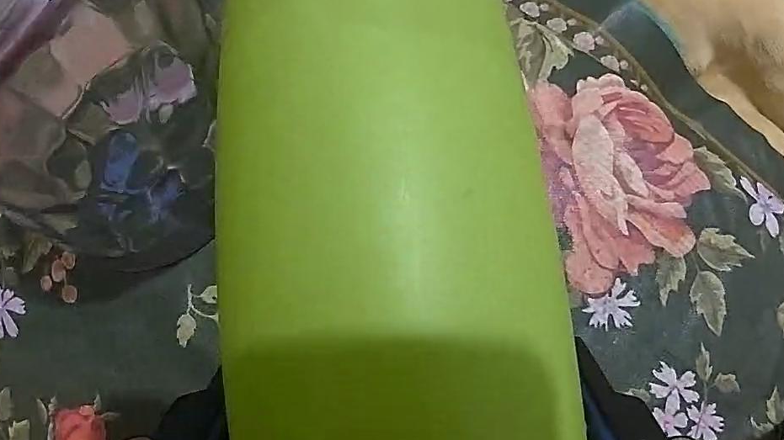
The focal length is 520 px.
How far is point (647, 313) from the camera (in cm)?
12.5
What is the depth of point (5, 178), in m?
0.072
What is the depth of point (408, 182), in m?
0.072
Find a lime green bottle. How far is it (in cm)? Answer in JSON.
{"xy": [402, 377], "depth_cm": 6.5}
